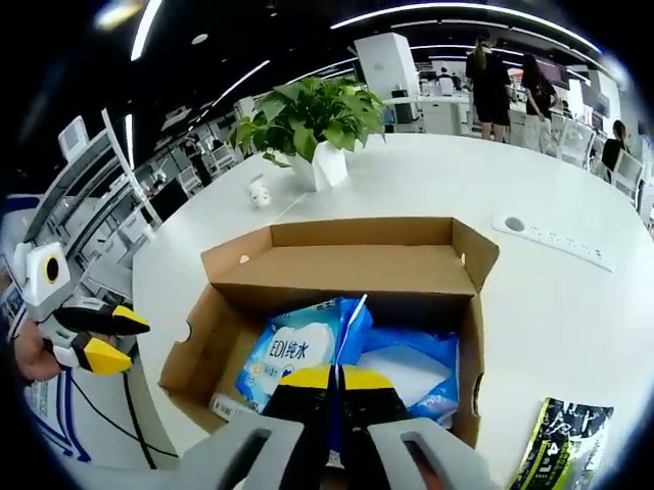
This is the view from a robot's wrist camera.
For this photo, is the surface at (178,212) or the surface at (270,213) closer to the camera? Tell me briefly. The surface at (270,213), I think.
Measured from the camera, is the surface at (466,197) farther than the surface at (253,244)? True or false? true
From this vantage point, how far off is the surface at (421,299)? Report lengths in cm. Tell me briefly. Estimated at 16.8 cm.
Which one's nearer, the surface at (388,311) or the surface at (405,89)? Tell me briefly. The surface at (388,311), it seems.
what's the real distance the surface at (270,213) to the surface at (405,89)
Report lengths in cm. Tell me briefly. Just about 510.1 cm.
